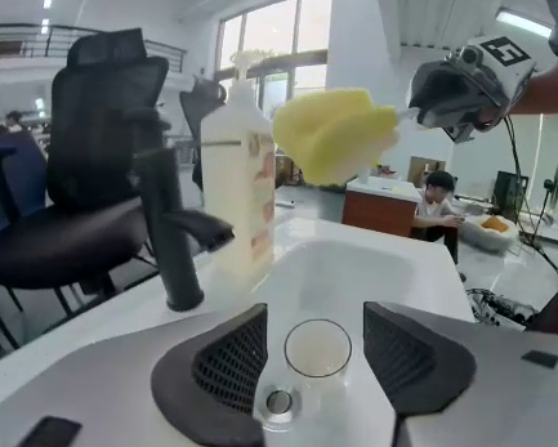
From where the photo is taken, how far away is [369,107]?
0.111 m

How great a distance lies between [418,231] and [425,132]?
7.660 feet

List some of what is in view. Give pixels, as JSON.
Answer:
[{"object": "cup", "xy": [317, 347]}]

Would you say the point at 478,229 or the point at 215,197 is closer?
the point at 215,197

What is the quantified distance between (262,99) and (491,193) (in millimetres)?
5235

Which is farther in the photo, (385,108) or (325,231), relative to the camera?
(325,231)

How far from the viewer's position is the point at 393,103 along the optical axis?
2572 mm

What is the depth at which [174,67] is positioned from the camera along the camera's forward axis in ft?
14.507

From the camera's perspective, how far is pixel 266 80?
398.2 cm

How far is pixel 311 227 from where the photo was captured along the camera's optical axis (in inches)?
17.29

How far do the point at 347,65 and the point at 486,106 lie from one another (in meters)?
3.878

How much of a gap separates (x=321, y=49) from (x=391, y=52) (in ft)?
5.305

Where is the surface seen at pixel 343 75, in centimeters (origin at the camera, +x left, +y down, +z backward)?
(-107.8, -271.0, -283.7)

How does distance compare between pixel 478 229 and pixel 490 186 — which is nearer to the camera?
pixel 478 229

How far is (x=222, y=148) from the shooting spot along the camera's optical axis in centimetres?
23.1

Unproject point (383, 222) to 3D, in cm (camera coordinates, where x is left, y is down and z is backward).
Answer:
(-56.4, -0.1, -96.0)

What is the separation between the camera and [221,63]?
4420 mm

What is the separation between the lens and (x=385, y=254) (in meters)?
0.332
